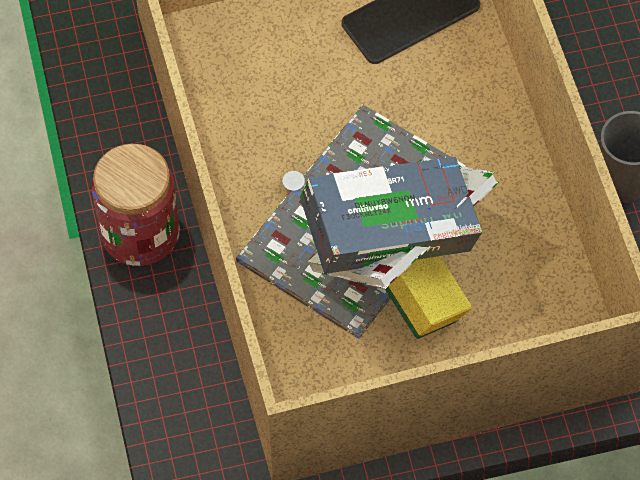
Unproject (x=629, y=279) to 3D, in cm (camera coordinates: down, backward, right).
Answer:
(4.0, -249.5, 31.0)

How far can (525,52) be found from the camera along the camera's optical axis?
271.4 cm

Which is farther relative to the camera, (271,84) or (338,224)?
(271,84)

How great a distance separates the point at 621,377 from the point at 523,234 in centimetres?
21.6

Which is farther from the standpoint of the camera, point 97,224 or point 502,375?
point 97,224

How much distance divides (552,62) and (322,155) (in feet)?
0.922

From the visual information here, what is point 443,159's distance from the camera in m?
2.578

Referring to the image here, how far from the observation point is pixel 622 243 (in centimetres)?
248.8

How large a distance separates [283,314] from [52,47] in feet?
1.409

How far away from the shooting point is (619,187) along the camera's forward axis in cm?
266.0

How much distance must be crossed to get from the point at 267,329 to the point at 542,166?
35.7cm

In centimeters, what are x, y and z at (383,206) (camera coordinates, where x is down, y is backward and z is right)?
(-3.4, -253.2, 6.5)

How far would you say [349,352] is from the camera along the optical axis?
102.68 inches

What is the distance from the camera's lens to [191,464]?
2.552 m

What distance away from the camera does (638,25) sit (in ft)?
9.199

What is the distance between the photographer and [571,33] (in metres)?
2.800
